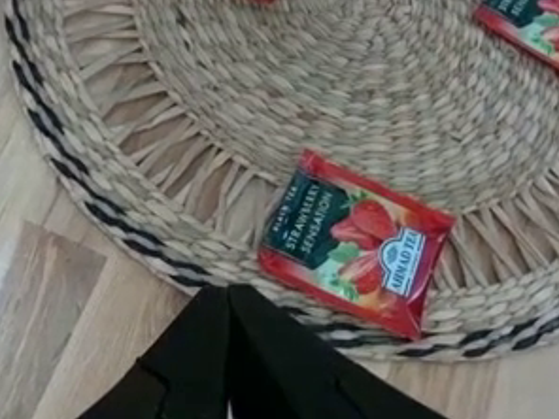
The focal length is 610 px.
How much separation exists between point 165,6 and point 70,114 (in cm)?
7.6

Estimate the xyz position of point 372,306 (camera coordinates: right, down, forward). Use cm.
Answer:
(3.8, 4.1, 26.6)

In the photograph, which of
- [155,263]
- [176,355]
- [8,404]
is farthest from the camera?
[155,263]

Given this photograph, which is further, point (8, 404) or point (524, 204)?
point (524, 204)

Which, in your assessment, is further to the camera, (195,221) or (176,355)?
(195,221)

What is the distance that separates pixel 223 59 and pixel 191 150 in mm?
52

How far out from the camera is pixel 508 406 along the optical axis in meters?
0.286

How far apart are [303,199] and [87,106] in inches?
4.26

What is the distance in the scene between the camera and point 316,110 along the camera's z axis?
1.004 feet

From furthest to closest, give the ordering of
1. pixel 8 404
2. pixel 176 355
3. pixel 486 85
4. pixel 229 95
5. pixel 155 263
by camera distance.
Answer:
pixel 486 85
pixel 229 95
pixel 155 263
pixel 8 404
pixel 176 355

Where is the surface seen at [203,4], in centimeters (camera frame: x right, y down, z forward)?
(-4.0, -10.4, 31.0)

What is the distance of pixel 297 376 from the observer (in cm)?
7.2

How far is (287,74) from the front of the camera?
0.308 meters

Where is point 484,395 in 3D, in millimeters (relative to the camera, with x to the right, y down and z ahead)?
(87, 81, 284)

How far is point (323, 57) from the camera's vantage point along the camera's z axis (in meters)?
0.316

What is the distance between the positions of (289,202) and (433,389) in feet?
0.334

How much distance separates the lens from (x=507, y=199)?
0.314 meters

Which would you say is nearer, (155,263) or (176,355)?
(176,355)

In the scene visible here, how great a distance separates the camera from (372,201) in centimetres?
28.3

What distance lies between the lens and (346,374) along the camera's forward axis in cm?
7.4

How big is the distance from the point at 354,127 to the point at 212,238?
0.091 m

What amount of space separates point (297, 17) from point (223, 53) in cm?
4.5

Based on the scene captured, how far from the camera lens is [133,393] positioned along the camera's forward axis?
0.066 meters
